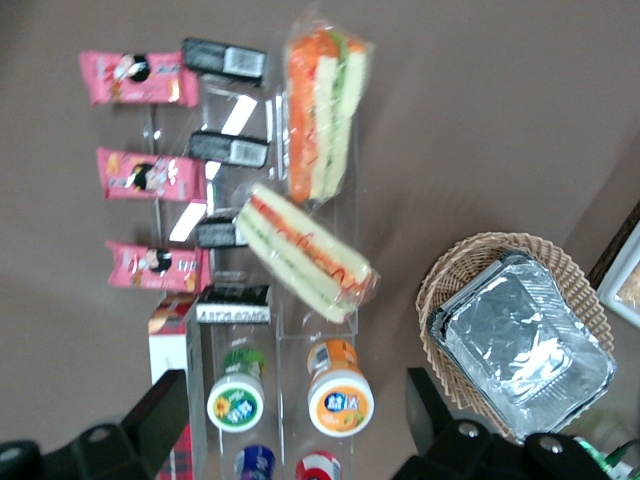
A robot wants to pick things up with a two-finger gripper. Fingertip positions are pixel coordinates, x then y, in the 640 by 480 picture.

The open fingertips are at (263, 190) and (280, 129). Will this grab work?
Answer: No

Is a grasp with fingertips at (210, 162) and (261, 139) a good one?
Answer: No

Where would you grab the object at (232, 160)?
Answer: [[231, 176], [237, 125]]

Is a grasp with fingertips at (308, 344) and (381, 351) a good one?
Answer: No

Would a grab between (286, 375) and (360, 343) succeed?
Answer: No

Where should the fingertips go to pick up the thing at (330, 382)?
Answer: [[296, 396], [378, 380]]

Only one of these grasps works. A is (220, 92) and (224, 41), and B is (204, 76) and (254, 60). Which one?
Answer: A

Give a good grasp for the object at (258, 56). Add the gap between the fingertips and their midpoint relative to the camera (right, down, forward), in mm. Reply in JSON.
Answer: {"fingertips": [[226, 94], [232, 41]], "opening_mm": 50, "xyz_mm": [-92, -167, 370]}

